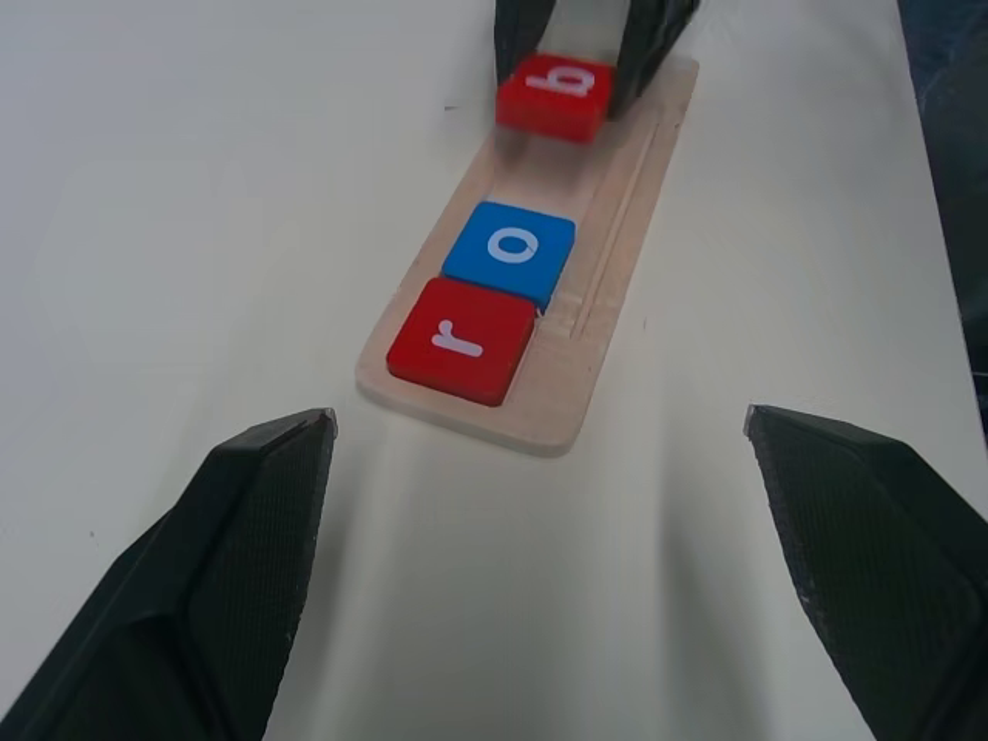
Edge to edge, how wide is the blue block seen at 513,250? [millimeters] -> Just about 28 millimeters.
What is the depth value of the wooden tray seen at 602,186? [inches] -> Maybe 6.7 inches.
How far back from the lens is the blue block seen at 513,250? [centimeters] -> About 15.1 centimeters from the camera.
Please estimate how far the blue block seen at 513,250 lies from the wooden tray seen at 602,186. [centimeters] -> Approximately 3.9 centimeters.
